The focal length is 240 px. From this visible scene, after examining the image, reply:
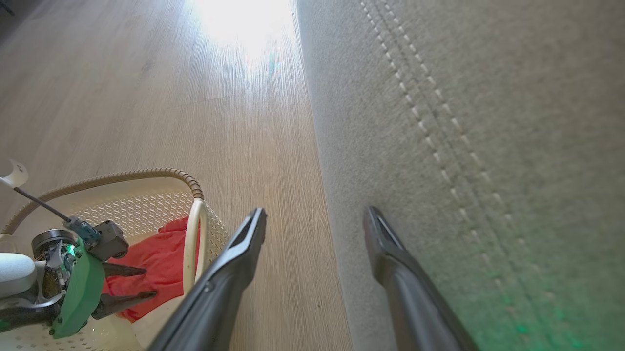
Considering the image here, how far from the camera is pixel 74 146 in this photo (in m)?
0.624

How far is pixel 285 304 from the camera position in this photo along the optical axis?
36.8cm

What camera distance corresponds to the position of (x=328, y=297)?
0.366 m

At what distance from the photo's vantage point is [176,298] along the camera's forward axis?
0.336 meters

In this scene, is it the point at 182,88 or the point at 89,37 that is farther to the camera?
the point at 89,37

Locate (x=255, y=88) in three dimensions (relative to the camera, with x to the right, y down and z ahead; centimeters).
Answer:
(-14.6, -22.7, 62.9)

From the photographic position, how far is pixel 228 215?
452 mm

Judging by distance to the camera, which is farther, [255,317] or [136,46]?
[136,46]

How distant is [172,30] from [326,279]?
100.2cm

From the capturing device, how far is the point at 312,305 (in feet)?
1.191

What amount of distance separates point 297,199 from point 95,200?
0.304m

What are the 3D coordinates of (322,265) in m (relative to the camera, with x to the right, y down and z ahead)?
(0.017, 0.144, 0.389)

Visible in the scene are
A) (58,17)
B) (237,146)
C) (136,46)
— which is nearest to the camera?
(237,146)

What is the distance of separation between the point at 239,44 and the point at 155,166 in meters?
0.460

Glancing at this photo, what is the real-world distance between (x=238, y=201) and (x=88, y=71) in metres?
0.836

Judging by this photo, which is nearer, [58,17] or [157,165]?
[157,165]

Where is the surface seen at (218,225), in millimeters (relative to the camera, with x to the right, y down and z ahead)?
(-134, 71, 349)

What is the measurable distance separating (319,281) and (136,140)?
0.556m

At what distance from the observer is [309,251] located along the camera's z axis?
402mm

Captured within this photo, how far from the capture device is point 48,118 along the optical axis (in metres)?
0.717

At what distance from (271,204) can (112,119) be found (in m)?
0.554

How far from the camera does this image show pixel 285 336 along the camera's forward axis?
13.68 inches

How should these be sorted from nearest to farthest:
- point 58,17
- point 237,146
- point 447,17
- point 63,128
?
1. point 447,17
2. point 237,146
3. point 63,128
4. point 58,17
